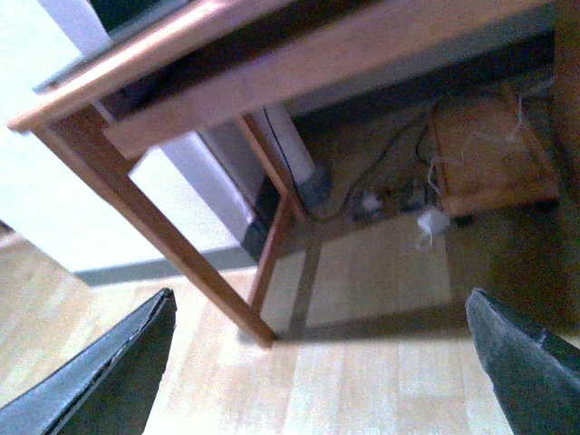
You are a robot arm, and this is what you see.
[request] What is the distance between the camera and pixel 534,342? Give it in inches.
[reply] About 3.0 in from the camera.
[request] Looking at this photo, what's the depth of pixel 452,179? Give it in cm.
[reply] Looks like 89.6 cm.
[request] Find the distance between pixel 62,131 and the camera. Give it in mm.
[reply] Roughly 501 mm from the viewpoint.
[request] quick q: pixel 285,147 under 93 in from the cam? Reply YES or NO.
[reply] YES.
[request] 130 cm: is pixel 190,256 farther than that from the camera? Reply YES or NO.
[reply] NO.
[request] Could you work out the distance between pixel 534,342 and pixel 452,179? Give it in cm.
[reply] Around 90.1 cm, point to point.
